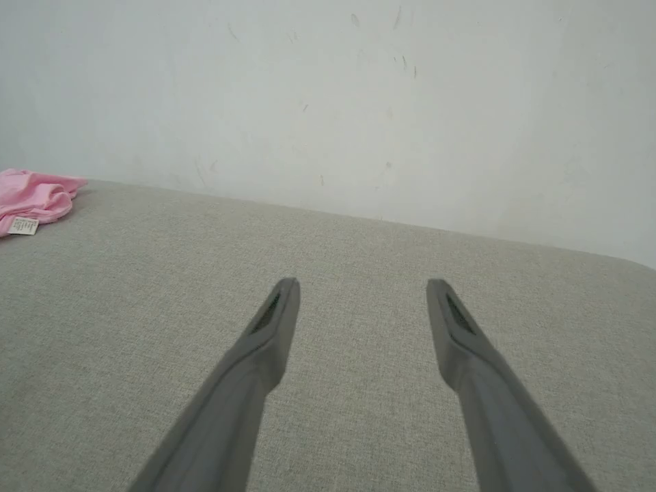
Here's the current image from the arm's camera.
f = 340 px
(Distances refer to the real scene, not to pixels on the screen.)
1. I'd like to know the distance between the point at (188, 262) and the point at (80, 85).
56.2 centimeters
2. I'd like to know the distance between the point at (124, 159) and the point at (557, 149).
84.0 centimeters
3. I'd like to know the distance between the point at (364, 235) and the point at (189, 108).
43.7 centimeters
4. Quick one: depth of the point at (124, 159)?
76.1 centimeters
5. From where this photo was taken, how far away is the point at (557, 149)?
49.7 centimeters
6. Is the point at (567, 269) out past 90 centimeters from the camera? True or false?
false
